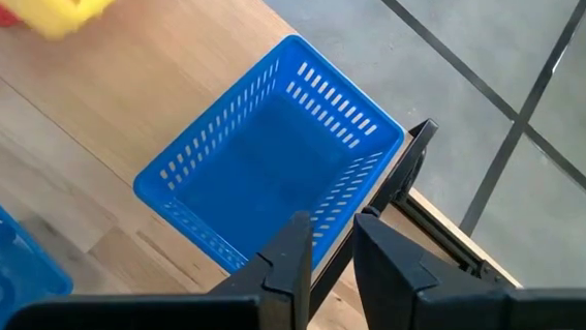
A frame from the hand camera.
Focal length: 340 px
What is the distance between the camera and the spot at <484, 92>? Close to 72.4 inches.
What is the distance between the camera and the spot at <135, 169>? Close to 9.7 inches.
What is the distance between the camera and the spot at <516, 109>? Close to 74.4 inches.
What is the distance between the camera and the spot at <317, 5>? Close to 64.4 inches.
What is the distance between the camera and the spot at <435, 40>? Close to 72.0 inches.
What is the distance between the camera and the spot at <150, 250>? Close to 14.6 inches.
